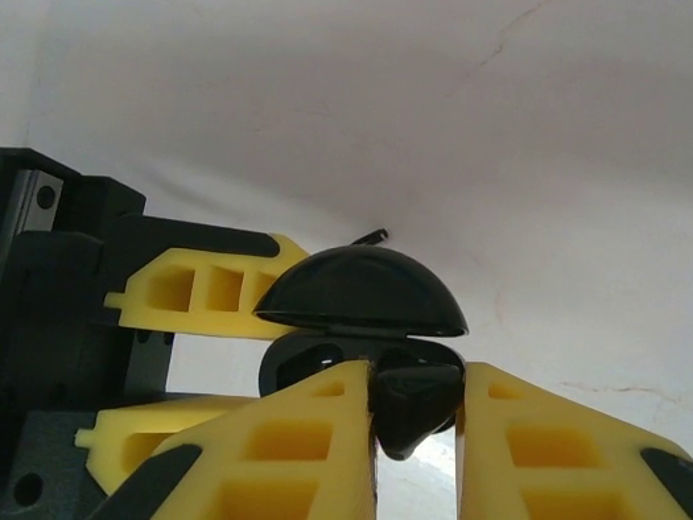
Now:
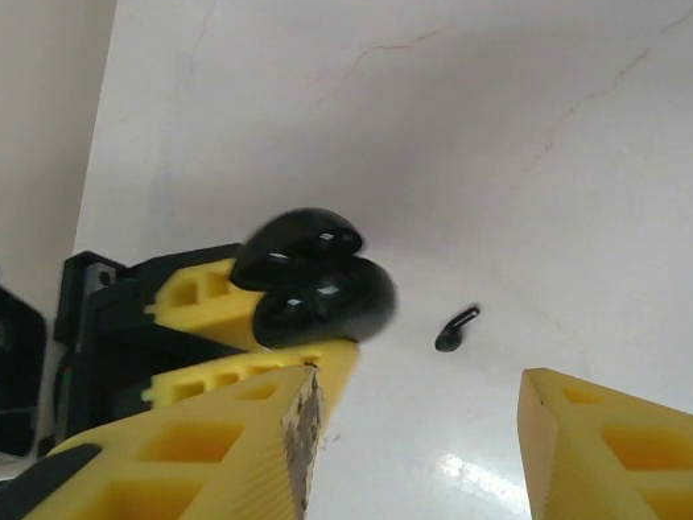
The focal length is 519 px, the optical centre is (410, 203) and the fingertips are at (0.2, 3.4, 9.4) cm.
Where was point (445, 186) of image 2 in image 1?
[372, 86]
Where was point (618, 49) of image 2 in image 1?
out of view
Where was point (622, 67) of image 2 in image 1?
out of view
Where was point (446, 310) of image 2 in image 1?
[353, 229]
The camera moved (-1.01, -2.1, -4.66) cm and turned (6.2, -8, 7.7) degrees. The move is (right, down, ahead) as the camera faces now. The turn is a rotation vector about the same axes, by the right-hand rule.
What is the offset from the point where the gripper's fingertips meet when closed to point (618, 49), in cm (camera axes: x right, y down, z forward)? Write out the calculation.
In image 1: out of view, so can't triangulate
Estimated depth ≈ 27.1 cm
Right of the camera ≈ 11.0 cm
Down from the camera ≈ -8.1 cm
From the fingertips = (right, down, depth) - fingertips = (11.0, -8.1, 27.1) - (0.2, 3.4, 9.4) = (10.8, -11.5, 17.7) cm
Would closing now pinch that exact spot? no
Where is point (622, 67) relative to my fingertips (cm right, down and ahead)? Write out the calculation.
In image 1: out of view, so can't triangulate
Estimated depth ≈ 26.9 cm
Right of the camera = (x - centre x) · depth / focal length = (622 - 410) · 26.9 / 519 = 11.0 cm
Down from the camera = (y - centre y) · depth / focal length = (67 - 203) · 26.9 / 519 = -7.0 cm
From the fingertips = (right, down, depth) - fingertips = (11.0, -7.0, 26.9) - (0.2, 3.4, 9.4) = (10.8, -10.4, 17.5) cm
Would closing now pinch that exact spot? no
